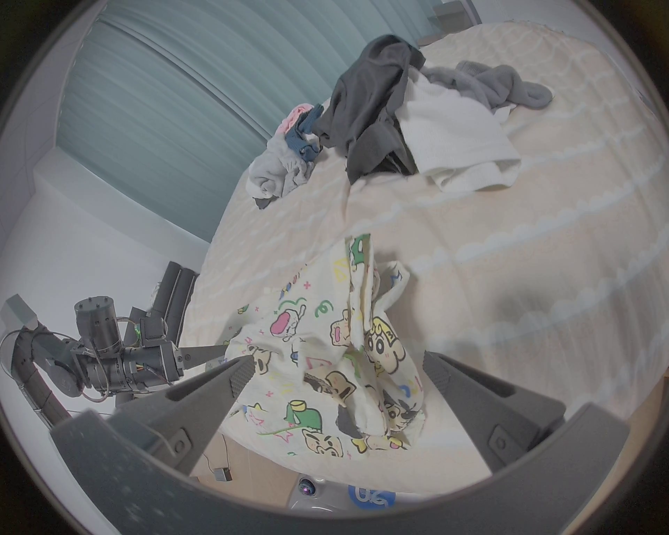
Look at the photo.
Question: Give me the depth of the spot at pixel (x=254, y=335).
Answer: I'd say 20.3 cm.

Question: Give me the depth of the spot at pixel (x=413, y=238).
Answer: I'd say 18.2 cm.

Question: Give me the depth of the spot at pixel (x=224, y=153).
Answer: I'd say 128.9 cm.

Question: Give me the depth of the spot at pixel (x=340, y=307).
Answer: I'd say 15.9 cm.

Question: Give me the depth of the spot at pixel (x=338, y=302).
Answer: I'd say 16.1 cm.

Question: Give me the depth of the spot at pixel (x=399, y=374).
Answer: I'd say 10.4 cm.

